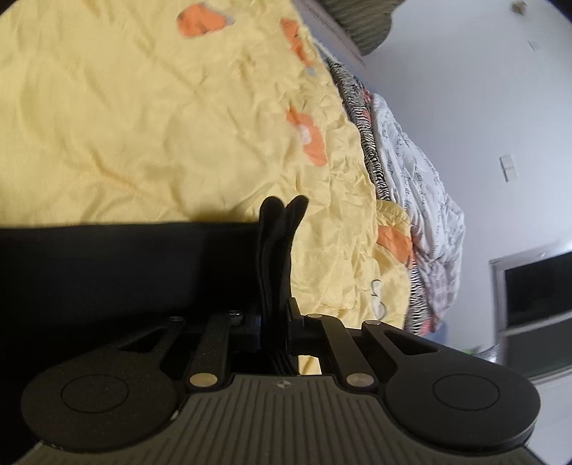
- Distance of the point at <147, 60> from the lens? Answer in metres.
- 0.137 metres
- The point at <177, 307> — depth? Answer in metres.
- 0.130 metres
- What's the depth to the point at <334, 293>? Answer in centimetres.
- 26.8 centimetres
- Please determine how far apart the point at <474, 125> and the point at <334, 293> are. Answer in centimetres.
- 172.8 centimetres
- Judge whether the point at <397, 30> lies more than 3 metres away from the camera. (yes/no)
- No
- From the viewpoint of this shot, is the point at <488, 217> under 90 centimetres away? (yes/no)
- No
